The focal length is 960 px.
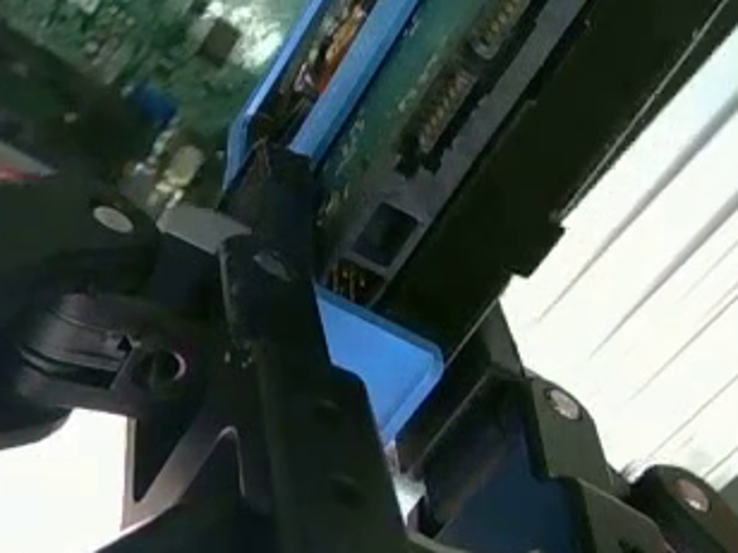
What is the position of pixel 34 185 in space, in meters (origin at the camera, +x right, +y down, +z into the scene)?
(-0.038, -0.010, 0.106)

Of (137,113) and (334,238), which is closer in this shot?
(334,238)

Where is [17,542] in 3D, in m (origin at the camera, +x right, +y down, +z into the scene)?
(-0.238, 0.181, 0.625)

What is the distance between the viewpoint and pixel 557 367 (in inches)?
22.06

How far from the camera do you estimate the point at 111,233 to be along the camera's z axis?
0.107 metres

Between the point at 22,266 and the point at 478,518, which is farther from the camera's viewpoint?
the point at 478,518

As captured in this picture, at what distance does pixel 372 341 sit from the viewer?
0.119m

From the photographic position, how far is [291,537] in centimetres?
7.2

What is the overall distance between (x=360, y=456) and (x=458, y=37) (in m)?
0.060

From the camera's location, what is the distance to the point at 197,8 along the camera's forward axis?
43.5 centimetres

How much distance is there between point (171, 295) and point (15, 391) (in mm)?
23

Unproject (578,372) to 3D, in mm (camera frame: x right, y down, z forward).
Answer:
(121, 56, 563)

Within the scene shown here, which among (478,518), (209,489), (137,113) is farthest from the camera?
(137,113)

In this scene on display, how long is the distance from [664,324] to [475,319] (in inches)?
17.46

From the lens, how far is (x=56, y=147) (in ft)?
1.110

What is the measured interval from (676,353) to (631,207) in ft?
0.331

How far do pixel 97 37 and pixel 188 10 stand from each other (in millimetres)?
45

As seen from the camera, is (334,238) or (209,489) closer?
(209,489)

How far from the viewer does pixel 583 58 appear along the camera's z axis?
11.6cm

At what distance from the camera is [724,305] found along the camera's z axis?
0.542m

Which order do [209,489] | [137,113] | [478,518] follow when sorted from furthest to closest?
[137,113] → [478,518] → [209,489]

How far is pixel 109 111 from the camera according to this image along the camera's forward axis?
1.267ft

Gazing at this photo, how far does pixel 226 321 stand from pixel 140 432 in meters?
0.016
